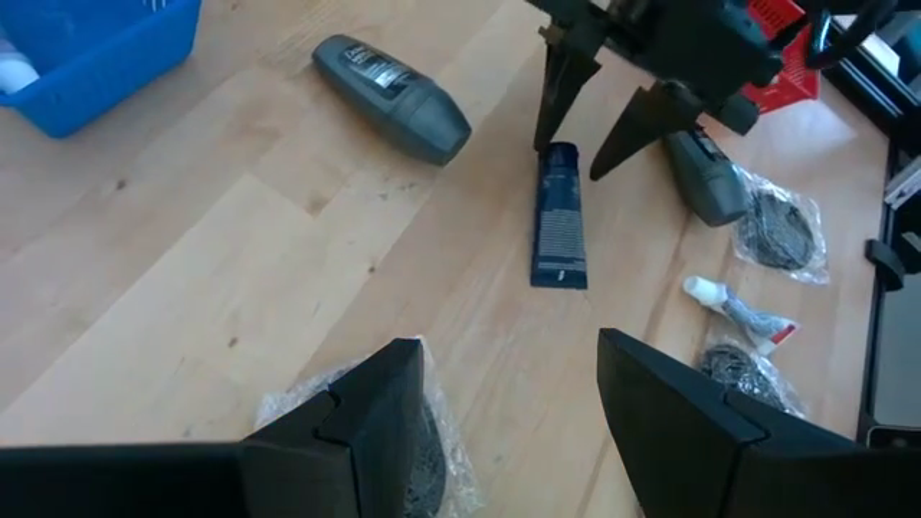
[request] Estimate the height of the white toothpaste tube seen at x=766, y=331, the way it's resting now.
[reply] 1.1 in
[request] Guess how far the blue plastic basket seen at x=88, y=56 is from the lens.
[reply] 8.1 in
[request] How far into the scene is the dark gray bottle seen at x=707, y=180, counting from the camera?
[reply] 14.8 in
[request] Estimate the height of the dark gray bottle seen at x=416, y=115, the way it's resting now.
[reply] 1.6 in
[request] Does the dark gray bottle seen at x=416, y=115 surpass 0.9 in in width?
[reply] yep
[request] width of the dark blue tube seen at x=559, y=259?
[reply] 1.3 in
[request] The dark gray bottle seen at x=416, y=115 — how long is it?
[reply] 4.3 in
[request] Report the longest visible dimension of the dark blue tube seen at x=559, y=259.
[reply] 4.2 in
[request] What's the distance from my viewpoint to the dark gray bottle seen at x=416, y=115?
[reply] 11.1 in
